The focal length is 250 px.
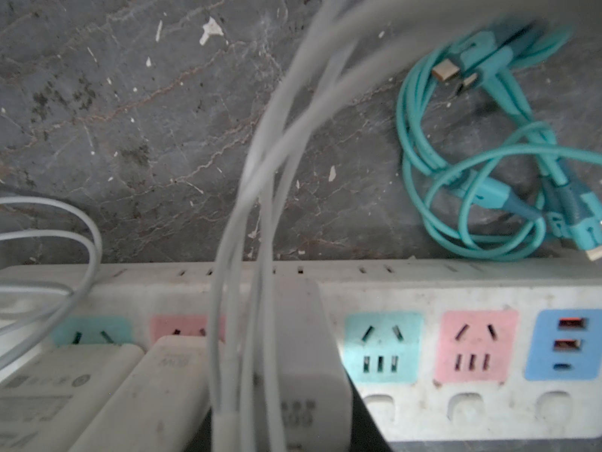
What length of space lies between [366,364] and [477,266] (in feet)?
0.227

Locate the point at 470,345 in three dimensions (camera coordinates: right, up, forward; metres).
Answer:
(0.075, -0.050, 0.115)

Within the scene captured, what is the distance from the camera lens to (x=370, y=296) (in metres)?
0.107

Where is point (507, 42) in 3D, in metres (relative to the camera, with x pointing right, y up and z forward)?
(0.079, 0.066, 0.100)

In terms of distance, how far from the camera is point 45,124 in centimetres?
11.4

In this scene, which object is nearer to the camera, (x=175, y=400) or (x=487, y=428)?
(x=175, y=400)

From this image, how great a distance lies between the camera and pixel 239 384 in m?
0.069

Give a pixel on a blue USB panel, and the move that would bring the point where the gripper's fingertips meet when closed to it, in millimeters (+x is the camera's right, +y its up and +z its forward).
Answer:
(567, 344), offset (127, 0, 27)

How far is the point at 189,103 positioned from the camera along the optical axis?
0.116m

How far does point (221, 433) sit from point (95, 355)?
74 millimetres

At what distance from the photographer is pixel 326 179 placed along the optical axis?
0.126 meters

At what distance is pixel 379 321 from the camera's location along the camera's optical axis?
0.361 ft

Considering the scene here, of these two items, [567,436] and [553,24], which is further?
[567,436]

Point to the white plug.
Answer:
[298,352]

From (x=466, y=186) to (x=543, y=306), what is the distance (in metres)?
0.057

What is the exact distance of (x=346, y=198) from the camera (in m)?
0.129

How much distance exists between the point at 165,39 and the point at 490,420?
223 millimetres

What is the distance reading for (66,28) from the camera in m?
0.107

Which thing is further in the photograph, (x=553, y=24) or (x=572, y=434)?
(x=572, y=434)
